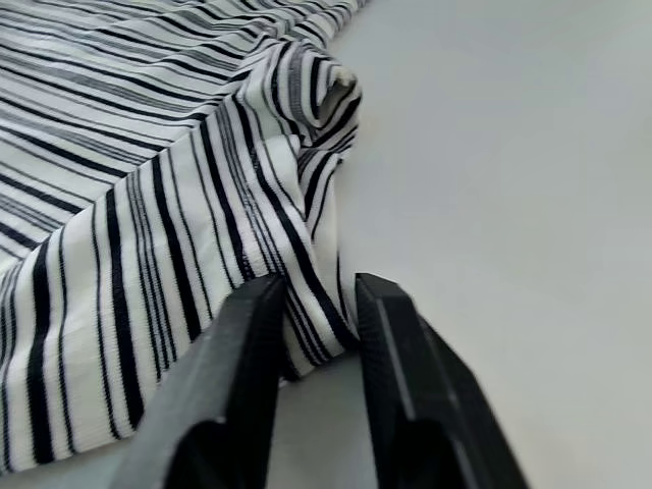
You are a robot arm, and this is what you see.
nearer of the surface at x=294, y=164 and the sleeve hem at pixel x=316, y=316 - the sleeve hem at pixel x=316, y=316
